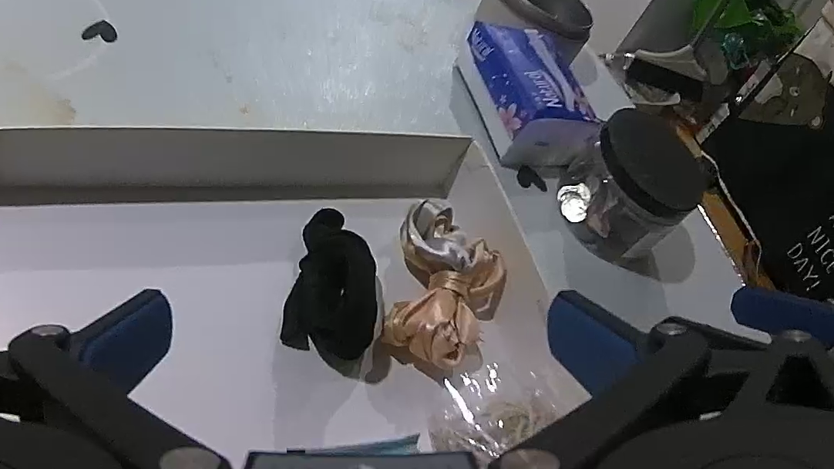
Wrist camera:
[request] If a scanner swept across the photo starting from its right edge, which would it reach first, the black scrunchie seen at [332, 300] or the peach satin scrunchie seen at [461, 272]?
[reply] the peach satin scrunchie
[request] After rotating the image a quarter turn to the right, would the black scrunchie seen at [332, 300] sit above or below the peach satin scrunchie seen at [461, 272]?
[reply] above
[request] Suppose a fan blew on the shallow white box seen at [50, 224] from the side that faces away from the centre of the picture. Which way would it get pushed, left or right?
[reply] right
